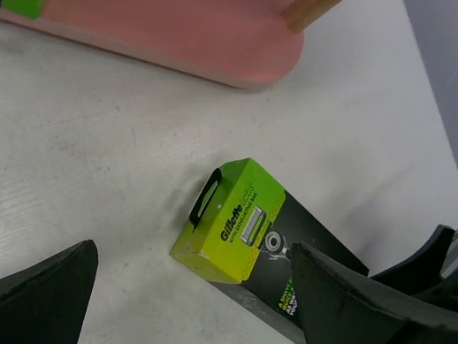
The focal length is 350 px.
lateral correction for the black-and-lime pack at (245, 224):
Right by 0.035 metres.
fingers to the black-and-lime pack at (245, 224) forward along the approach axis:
0.088 metres.
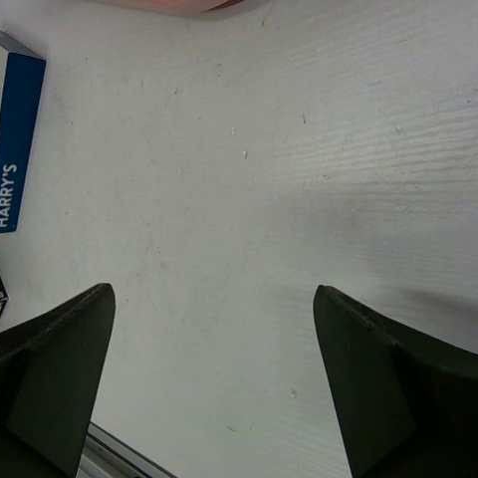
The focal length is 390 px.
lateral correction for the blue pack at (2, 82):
Left by 0.188 metres.
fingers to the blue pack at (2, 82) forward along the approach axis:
0.251 metres.
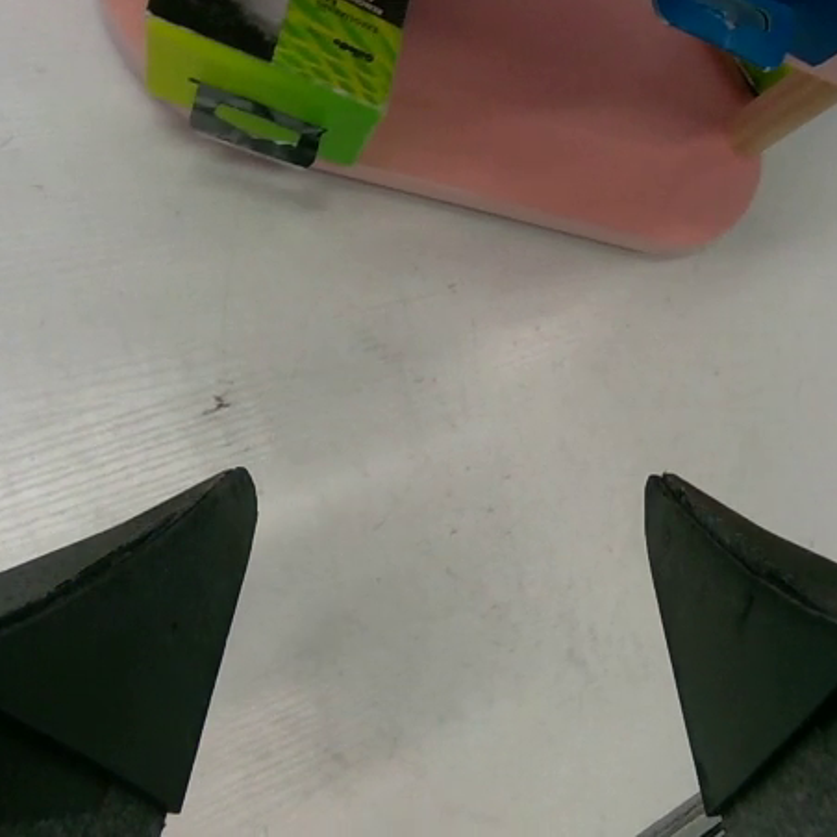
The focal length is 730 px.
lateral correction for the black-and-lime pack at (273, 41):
Left by 0.079 metres.
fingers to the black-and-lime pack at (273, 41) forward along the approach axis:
0.210 metres.
